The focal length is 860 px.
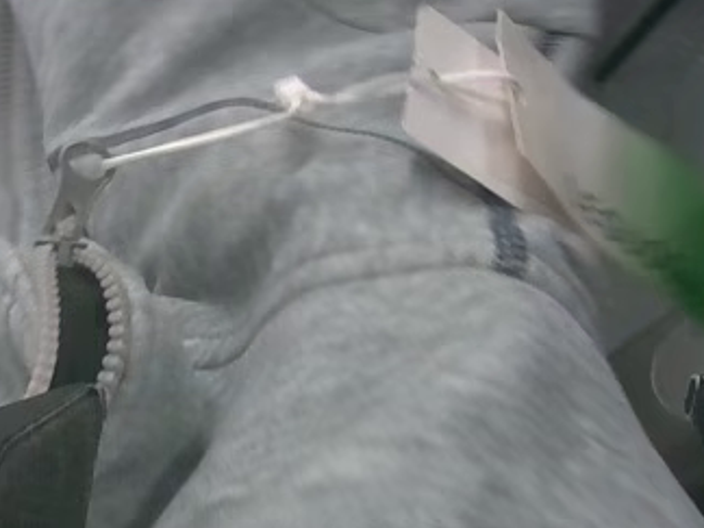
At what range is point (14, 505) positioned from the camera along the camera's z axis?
7.0 cm

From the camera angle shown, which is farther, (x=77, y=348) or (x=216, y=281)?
(x=216, y=281)

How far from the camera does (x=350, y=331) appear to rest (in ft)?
0.426

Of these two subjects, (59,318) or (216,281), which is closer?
(59,318)

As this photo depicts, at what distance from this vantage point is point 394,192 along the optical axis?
0.493ft

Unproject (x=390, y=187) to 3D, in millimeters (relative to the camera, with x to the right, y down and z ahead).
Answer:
(6, -13, 151)

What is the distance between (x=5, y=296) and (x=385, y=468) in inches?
2.69

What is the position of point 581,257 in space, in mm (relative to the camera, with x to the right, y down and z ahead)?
(40, -1, 154)

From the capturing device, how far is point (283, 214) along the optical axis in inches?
5.96

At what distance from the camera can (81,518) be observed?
0.087 metres

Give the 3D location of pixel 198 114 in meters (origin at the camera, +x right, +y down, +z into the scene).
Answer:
(-0.030, -0.029, 0.169)

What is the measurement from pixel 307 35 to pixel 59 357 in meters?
0.104

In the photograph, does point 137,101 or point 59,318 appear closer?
point 59,318

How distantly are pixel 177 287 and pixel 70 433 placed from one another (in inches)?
2.84

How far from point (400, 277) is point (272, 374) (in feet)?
0.085

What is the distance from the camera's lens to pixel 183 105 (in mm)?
174

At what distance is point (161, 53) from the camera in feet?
0.591

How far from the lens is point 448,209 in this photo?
14.7cm

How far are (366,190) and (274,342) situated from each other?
34 mm

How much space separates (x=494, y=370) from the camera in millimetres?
116
